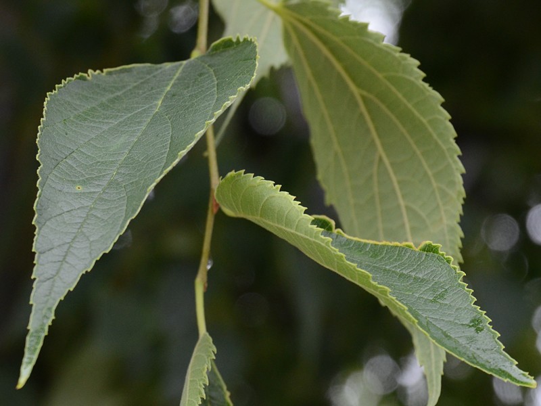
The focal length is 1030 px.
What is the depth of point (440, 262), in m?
0.23
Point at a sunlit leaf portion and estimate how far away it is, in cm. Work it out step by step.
Position in the image: (115, 158)
Edge pixels: (18, 386), (226, 39)
Span in the image = √((226 − 18)² + (386 − 39)²) = 405 px
True span ≈ 8.9 cm
Depth = focal length × true span ÷ span in the image = 1030 × 8.9 ÷ 405 = 22.6 cm
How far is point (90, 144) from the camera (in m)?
0.23
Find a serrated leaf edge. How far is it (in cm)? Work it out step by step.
Position in the image: (387, 289)
Edge pixels: (230, 173), (535, 381)
Span in the image = √((535 − 230)² + (381 − 173)²) = 369 px
True span ≈ 8.4 cm
Depth = focal length × true span ÷ span in the image = 1030 × 8.4 ÷ 369 = 23.4 cm
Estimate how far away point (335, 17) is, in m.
0.30
